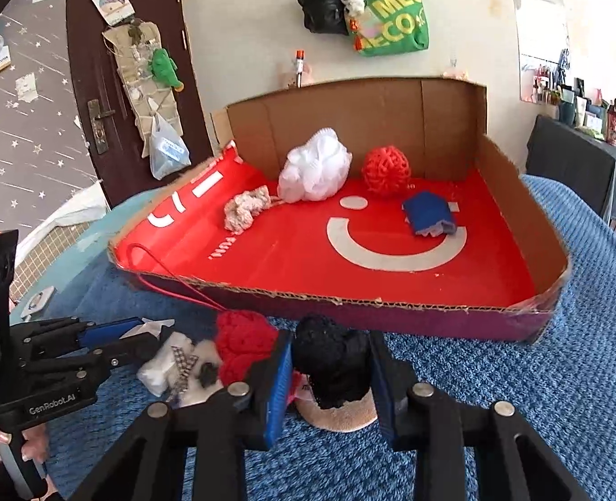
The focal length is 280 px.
**What distance separates the tan disc seen at column 342, row 415 from the camera? Measure in centimeters.**
12.1

**Compute the depth of the point at column 227, row 39 in camera coordinates. Measure in centimeters.**
115.7

**Please tell me whether the point at column 523, row 344 or the point at column 511, row 313 is farther from the camera.**
point at column 523, row 344

**Depth estimate for the point at column 258, row 306, please. Measure in centimeters.**
16.9

**Do you think the point at column 298, row 405 or the point at column 302, row 213 is closer to the camera?**
point at column 298, row 405

**depth of the point at column 489, row 260
Measure in centimeters.**
18.8

**What's the straight distance from the point at column 511, row 313 over to the tan disc seen at column 342, row 415? Measure in centimeters.**
10.0

